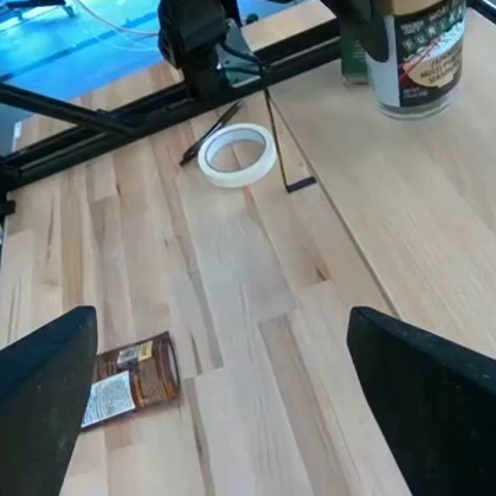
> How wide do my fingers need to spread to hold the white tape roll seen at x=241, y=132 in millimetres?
Approx. 100 mm
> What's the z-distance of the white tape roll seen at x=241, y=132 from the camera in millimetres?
Approx. 617 mm
